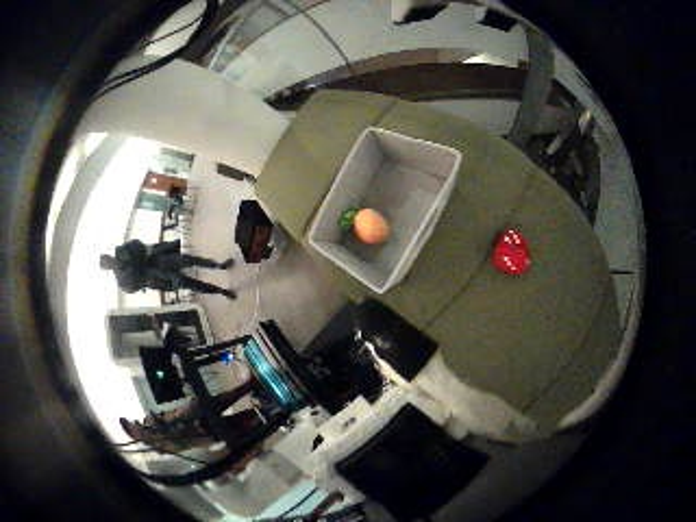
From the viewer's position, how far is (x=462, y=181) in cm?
39.2

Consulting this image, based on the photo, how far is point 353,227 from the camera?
1.763ft

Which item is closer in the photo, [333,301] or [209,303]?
[333,301]

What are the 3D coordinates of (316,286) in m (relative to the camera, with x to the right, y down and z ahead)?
(-0.202, 0.219, 1.226)

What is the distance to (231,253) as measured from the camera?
78.22 inches

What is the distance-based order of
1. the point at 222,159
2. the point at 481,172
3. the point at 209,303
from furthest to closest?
the point at 209,303
the point at 222,159
the point at 481,172

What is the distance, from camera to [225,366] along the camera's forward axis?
2146 mm

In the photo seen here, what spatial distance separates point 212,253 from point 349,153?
2993 mm

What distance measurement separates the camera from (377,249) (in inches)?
19.60

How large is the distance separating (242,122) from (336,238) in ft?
3.51

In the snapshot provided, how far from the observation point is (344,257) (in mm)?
446

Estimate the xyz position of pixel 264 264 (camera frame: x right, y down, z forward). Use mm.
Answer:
(-797, 72, 1569)

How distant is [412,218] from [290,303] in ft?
4.04

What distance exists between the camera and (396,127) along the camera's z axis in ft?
1.60

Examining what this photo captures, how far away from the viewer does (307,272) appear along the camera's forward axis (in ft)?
4.18

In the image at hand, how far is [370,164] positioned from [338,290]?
86.5 centimetres

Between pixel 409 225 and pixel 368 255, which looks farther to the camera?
pixel 368 255

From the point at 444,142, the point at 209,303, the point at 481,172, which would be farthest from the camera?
the point at 209,303

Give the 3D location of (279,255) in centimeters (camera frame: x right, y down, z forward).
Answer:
(-58.3, -1.5, 145.2)

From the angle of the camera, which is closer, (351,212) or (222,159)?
(351,212)

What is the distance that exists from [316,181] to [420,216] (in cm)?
45.0

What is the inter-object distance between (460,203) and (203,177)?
5.62 meters

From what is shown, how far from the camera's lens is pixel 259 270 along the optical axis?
1.61m
